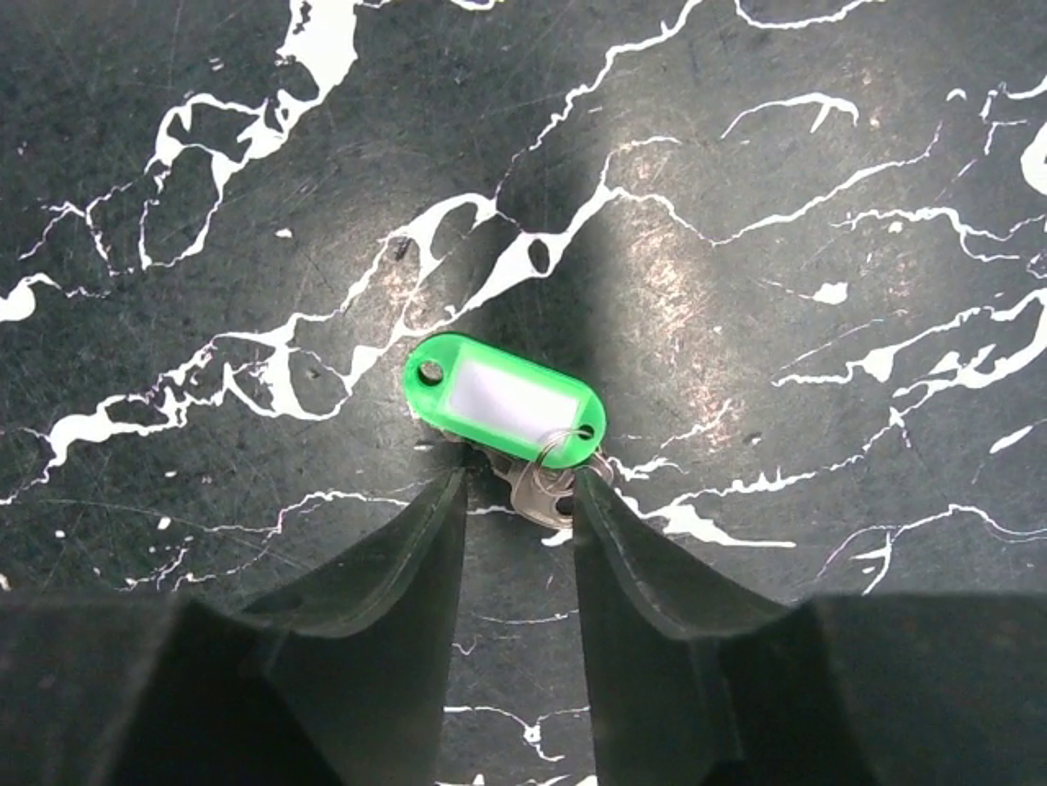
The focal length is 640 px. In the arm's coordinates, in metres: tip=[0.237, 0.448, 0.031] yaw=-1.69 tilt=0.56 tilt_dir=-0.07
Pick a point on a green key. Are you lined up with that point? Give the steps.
Green key: at (511, 405)
Going straight down, the gripper lands at: (519, 468)
Offset right in the picture ≈ -0.001 m
Offset up in the picture ≈ 0.018 m
Picture right, in the arm's axes = (cos(yaw), sin(yaw)) = (cos(-1.69), sin(-1.69)) = (-0.119, -0.993)
Picture up, in the arm's axes = (-sin(yaw), cos(yaw)) = (0.993, -0.119)
Move = offset right × picture right + offset up × picture up = -0.001 × (-0.119, -0.993) + 0.018 × (0.993, -0.119) = (0.018, -0.001) m
New position = tip + move = (0.237, 0.448) + (0.018, -0.001) = (0.255, 0.447) m
Distance to move = √(0.018² + (-0.001)²) = 0.018 m
Lined up (within 0.02 m)? 0.018 < 0.02, so yes
